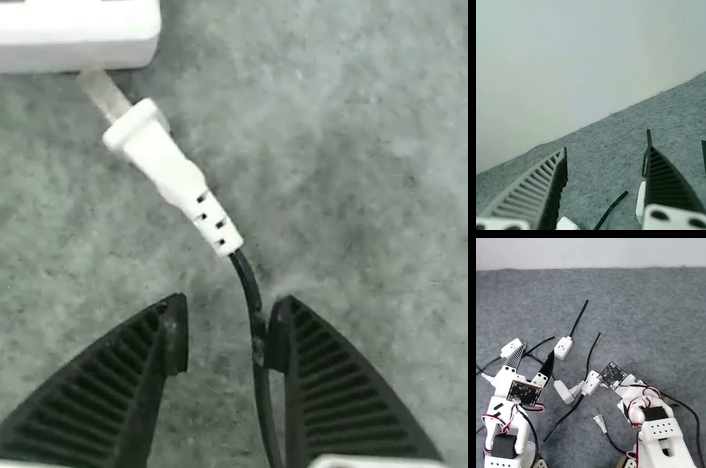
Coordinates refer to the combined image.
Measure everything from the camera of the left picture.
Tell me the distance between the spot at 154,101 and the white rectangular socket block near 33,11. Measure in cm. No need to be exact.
Roughly 4 cm in a straight line.
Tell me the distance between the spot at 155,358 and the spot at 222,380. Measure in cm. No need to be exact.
Roughly 4 cm in a straight line.
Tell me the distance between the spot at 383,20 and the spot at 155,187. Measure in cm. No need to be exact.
Roughly 9 cm in a straight line.
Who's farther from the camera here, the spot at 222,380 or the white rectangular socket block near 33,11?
Looks like the spot at 222,380.
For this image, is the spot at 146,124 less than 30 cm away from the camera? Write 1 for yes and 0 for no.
1
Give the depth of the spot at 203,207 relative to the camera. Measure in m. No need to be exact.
0.12 m or so.
